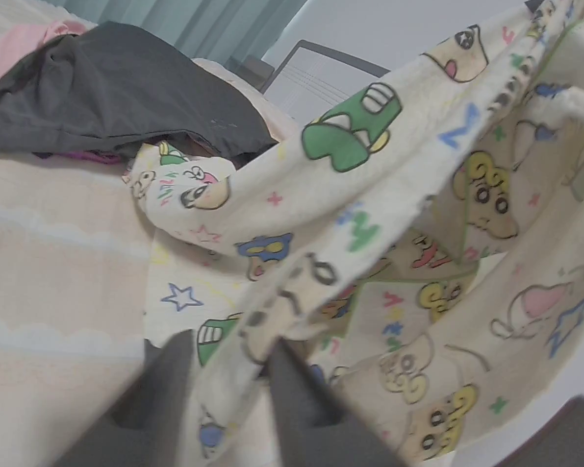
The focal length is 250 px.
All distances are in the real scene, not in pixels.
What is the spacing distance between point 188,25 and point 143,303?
1.51 m

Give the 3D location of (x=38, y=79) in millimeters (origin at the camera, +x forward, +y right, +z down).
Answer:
(129, -224, -139)

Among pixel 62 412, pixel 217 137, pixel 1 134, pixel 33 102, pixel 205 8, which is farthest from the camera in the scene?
pixel 205 8

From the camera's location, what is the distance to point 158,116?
0.706 feet

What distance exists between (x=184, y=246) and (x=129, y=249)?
0.05 meters

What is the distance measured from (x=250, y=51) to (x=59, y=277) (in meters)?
1.69

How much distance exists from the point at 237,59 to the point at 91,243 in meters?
1.57

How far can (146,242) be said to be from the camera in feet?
0.59

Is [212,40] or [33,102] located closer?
[33,102]

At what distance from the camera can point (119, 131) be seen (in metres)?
0.17

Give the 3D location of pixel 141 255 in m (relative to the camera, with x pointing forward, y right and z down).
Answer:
(0.169, -0.112, 0.019)

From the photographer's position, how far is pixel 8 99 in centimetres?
10.7

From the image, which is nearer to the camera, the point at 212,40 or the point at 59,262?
the point at 59,262

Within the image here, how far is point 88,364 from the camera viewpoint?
0.10 meters

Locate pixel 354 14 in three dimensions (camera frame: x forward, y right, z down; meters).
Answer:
(0.934, 0.348, -0.977)

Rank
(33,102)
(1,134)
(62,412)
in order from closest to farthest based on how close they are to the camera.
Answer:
1. (62,412)
2. (1,134)
3. (33,102)

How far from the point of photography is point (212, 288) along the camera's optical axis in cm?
19.5

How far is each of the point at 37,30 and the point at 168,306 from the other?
0.35 meters

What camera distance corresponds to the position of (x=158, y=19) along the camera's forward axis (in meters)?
0.88

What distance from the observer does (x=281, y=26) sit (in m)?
1.26

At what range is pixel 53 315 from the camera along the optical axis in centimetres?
9.5

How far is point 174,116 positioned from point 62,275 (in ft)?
0.68

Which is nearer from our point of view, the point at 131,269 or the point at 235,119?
the point at 131,269
